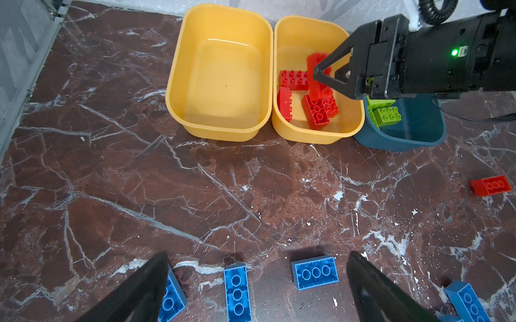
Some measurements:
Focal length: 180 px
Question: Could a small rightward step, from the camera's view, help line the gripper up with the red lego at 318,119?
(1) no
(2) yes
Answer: (2) yes

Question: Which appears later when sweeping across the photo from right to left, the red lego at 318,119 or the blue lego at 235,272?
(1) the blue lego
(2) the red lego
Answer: (1) the blue lego

